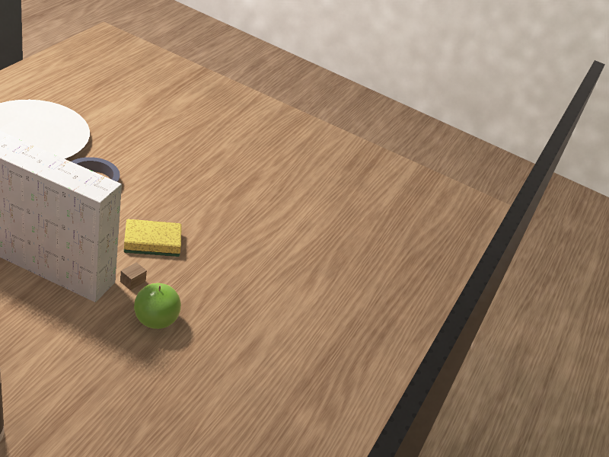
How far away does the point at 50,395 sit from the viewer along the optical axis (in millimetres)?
1103

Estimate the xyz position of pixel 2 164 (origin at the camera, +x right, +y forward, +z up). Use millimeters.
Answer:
(-431, 1162, 92)

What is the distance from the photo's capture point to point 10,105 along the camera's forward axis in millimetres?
1573

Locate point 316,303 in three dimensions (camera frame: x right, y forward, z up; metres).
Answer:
(0.019, 1.341, -0.124)

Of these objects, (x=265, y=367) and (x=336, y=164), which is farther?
(x=336, y=164)

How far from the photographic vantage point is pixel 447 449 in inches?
91.84

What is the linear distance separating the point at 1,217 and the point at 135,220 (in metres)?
0.23

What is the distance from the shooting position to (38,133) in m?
1.54

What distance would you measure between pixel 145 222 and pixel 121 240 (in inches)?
1.99

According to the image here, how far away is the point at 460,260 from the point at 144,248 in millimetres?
576

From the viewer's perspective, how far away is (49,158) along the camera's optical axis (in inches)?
46.39

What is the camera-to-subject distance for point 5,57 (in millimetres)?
2088

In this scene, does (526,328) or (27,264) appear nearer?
(27,264)

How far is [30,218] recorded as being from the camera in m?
1.20

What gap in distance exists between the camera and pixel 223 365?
3.940ft

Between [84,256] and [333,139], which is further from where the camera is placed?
[333,139]

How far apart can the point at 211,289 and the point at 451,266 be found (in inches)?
17.77

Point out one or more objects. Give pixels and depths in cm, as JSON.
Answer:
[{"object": "block", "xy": [133, 276], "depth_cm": 127.3}, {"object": "plate", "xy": [45, 126], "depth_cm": 156.6}, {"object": "sponge", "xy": [152, 238], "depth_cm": 134.8}]
